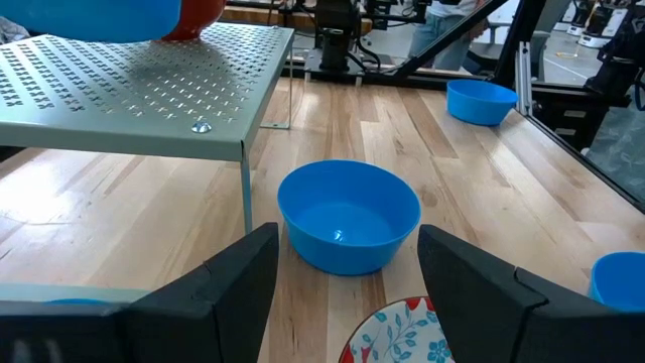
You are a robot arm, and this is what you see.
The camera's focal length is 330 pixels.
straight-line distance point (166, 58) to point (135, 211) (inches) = 6.0
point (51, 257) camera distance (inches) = 10.5
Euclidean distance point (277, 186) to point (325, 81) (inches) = 16.3
